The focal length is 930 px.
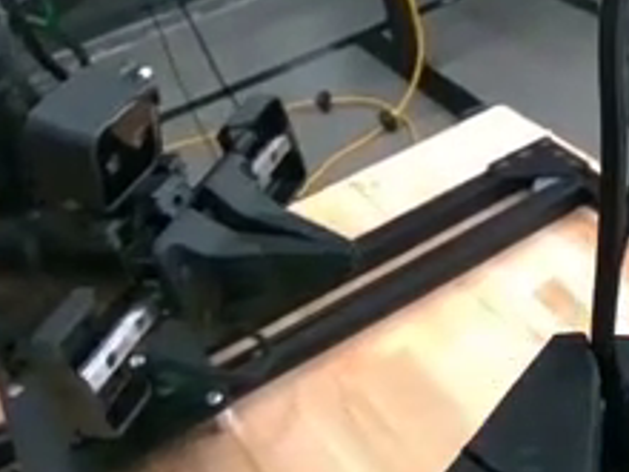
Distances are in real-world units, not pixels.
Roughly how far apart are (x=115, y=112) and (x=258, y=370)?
27.9 centimetres

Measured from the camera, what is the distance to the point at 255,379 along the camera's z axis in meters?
0.651

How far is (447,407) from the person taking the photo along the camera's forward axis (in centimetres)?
59.0

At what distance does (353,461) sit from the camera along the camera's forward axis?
1.898 ft

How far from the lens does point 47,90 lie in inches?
17.24

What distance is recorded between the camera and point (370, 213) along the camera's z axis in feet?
2.570

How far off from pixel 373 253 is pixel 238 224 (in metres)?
0.301

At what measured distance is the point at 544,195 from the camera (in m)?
0.713

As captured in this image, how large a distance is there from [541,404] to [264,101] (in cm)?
42.9

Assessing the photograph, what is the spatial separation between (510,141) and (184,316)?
454mm

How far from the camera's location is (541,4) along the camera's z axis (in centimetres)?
321.5

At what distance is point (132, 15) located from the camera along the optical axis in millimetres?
4033

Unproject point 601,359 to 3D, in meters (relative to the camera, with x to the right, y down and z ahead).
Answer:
(0.030, 0.013, 0.095)

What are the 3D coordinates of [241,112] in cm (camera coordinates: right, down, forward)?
(-3.5, -6.4, 49.5)

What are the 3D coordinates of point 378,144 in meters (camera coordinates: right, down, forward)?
(0.198, -0.269, 2.736)

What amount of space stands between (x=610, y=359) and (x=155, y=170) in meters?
0.373

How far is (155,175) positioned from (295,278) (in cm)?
8.5

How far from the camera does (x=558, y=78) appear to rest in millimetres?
2764
